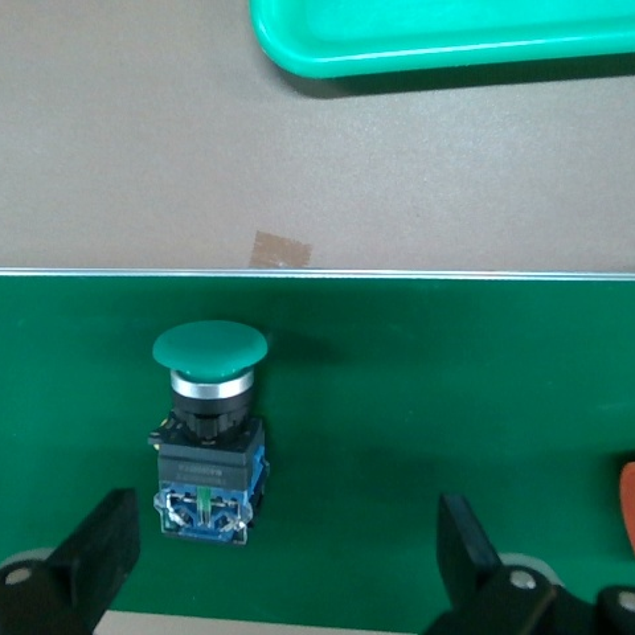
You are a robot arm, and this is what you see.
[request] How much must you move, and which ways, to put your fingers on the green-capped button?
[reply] left: 29 millimeters, up: 47 millimeters, forward: 20 millimeters
